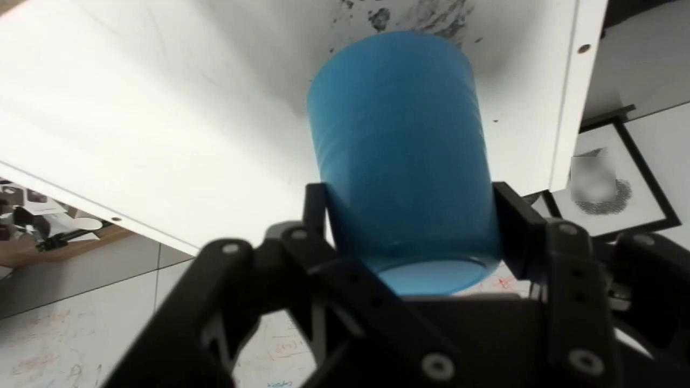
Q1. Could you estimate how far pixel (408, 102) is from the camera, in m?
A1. 0.139 meters

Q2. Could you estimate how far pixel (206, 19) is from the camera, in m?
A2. 0.180 meters

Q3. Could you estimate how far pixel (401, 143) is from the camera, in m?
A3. 0.135 meters

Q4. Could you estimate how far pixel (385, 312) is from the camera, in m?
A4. 0.081 meters

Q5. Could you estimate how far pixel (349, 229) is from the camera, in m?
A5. 0.138 meters

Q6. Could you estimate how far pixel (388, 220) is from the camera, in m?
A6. 0.129 meters

